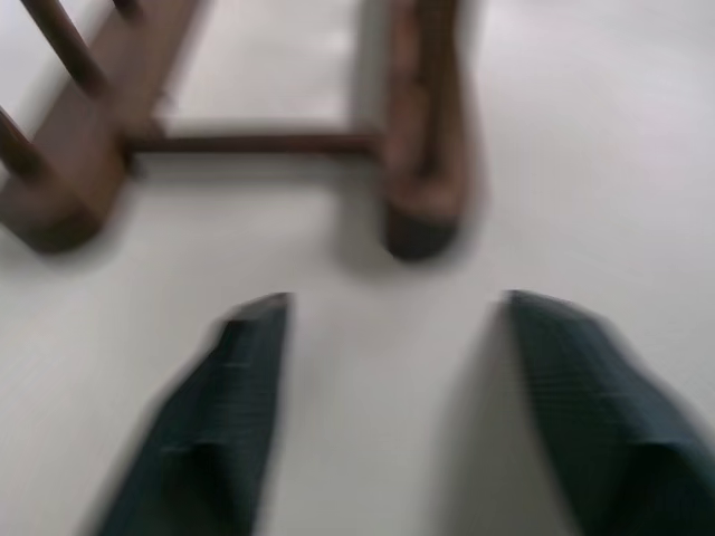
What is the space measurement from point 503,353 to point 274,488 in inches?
2.21

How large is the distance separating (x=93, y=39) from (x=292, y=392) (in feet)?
0.430

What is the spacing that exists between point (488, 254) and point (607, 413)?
0.054 meters

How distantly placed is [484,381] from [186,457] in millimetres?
63

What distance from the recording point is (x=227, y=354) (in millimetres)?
72

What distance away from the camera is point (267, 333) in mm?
84

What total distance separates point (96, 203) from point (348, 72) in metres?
0.088

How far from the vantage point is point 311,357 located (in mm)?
99

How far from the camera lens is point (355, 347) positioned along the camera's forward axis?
0.101 meters

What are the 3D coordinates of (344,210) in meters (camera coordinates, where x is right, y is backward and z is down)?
(-0.004, -0.119, -0.015)

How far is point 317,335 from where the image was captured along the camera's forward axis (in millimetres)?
102

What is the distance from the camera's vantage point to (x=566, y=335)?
76 mm

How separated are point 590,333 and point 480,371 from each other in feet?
0.094

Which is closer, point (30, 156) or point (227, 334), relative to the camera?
point (227, 334)

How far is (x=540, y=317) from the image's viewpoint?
0.085 meters

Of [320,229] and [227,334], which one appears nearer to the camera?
[227,334]

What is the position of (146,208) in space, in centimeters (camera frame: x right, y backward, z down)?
(-6.1, -12.6, -1.7)

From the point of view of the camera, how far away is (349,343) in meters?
0.101

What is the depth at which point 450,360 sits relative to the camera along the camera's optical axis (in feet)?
0.326

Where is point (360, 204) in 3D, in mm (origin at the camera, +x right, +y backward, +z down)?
(0, -120, -17)

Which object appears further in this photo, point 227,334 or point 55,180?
point 55,180
